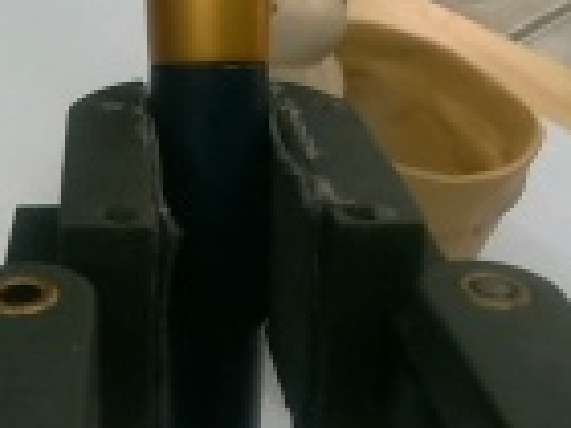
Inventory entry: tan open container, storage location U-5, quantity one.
<question>Compute the depth of the gold-and-black brush @ (205, 6) in camera coordinates. Answer in m. Return JSON.</question>
<answer>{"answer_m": 0.082}</answer>
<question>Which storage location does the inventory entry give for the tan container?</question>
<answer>U-5</answer>
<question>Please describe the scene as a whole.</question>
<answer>Two dark, worn gripper jaws grasp a dark cylinder that has a gold-coloured section at its top. Behind them are an open tan container, a rounded cream-coloured object and a light wood-coloured piece. The background is pale and the image is somewhat blurred.</answer>
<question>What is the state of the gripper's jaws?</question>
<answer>Closed around an object</answer>
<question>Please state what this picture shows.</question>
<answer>A dark gripper holds a dark cylindrical object with a gold-coloured section, with a tan container behind it.</answer>
